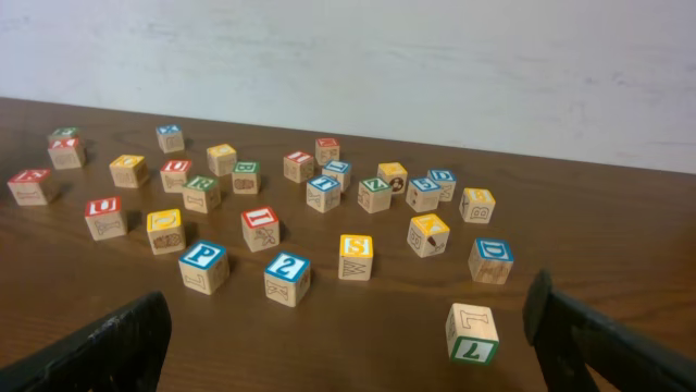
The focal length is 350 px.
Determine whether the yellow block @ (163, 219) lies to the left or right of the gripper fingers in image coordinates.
left
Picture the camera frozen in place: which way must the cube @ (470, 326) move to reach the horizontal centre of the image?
left
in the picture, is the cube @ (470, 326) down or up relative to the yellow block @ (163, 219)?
down
